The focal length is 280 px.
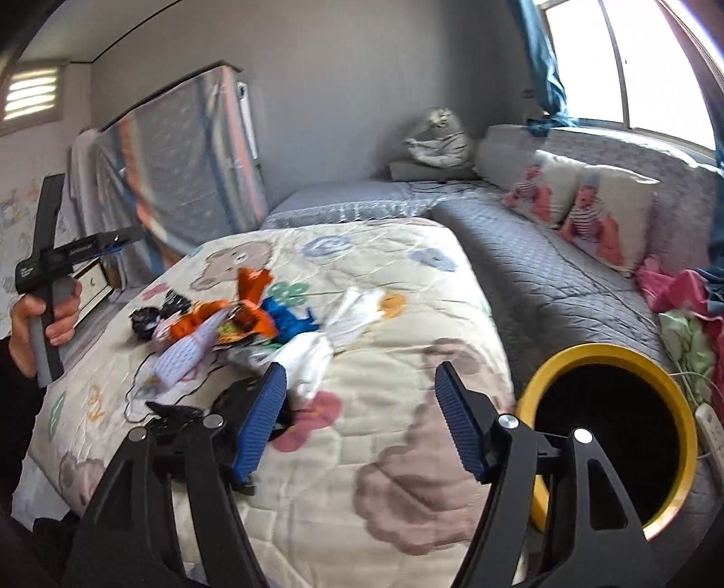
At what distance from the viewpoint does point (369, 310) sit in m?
0.307

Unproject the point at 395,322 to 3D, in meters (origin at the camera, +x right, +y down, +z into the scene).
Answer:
(0.039, 0.033, 0.325)

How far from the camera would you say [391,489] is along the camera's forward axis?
15.8 centimetres

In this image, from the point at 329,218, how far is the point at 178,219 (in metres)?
1.378

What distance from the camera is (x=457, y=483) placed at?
0.155 meters

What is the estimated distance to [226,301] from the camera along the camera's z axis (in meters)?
0.394

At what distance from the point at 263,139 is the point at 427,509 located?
101.95 inches

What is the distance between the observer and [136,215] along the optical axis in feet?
5.788

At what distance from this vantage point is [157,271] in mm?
2034

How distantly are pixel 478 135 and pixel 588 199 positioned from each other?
1682 mm

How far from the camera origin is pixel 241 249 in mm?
647

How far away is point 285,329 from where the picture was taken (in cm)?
30.6

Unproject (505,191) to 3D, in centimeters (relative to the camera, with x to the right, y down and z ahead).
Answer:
(93.6, -66.9, 155.5)

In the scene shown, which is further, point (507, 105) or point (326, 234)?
point (507, 105)

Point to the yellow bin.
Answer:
[611,434]

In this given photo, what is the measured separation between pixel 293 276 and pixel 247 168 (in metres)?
1.735

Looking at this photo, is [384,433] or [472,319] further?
[472,319]
